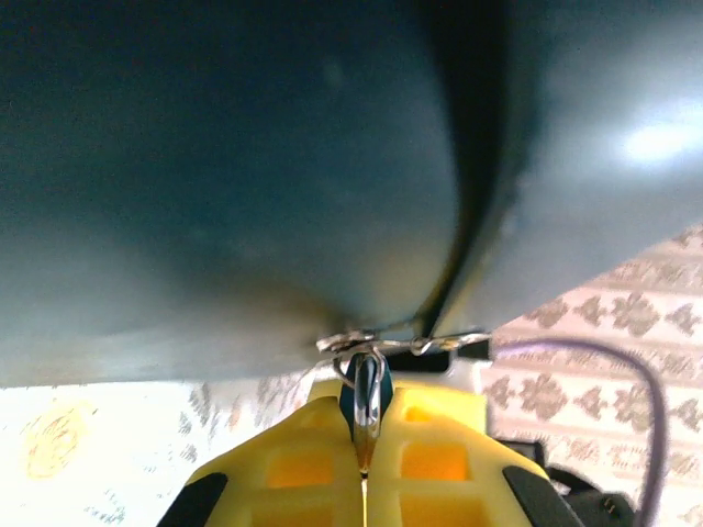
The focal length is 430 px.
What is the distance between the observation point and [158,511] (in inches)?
6.36

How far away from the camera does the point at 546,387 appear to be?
0.66m

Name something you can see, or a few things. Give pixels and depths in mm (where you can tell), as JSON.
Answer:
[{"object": "purple cable", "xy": [622, 355]}, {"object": "wire ring", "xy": [401, 344]}, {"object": "key", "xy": [368, 410], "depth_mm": 82}]

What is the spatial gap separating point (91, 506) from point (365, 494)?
0.11 metres

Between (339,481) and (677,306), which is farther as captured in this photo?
(677,306)

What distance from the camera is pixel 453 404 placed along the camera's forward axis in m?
0.12

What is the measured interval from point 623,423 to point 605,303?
0.591 feet

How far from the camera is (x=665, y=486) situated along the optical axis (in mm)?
604

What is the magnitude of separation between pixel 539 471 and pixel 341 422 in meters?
0.04

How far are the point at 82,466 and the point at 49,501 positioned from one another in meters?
0.01

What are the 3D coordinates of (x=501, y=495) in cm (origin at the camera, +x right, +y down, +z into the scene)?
(2.0, 3.1, 5.7)

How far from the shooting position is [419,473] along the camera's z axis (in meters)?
0.07

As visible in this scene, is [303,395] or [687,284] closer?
[303,395]

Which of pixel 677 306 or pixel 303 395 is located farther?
pixel 677 306

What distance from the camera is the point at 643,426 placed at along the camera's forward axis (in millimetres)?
627

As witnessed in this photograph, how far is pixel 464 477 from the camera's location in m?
0.07

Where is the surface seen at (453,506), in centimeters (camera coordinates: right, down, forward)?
(1.3, 3.3, 5.8)

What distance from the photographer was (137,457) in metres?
0.15
